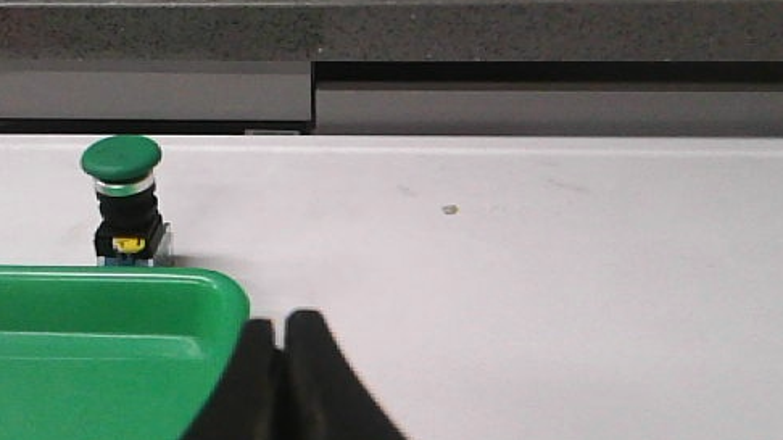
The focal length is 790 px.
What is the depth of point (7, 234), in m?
0.46
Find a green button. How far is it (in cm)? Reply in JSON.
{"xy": [116, 160], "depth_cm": 37.5}
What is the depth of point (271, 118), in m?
0.56
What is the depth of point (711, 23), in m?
0.48
